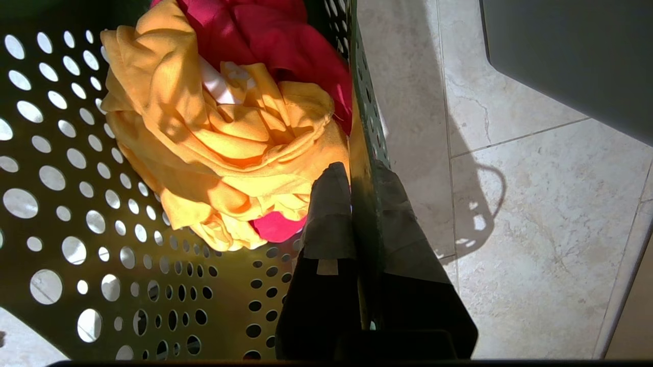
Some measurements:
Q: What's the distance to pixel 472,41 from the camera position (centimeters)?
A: 42.0
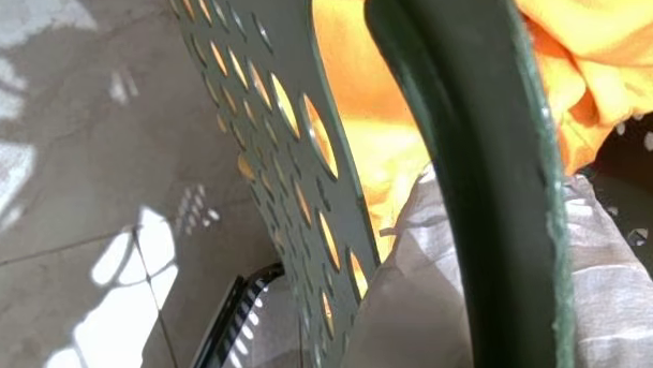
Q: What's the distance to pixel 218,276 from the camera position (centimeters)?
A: 74.1
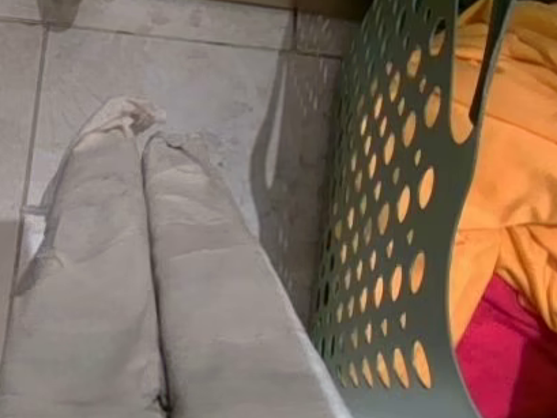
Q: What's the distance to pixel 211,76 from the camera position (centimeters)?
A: 73.6
